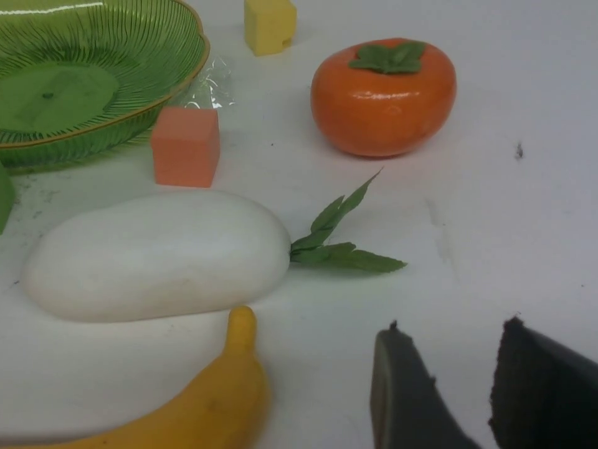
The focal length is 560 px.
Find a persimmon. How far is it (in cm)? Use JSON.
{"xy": [384, 86], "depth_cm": 32.6}
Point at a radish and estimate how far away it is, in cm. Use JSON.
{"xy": [176, 253], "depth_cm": 25.9}
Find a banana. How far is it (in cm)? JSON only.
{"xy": [212, 418], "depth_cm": 21.7}
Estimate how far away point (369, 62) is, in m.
0.337
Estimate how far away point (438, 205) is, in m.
0.336
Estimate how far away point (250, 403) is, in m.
0.229
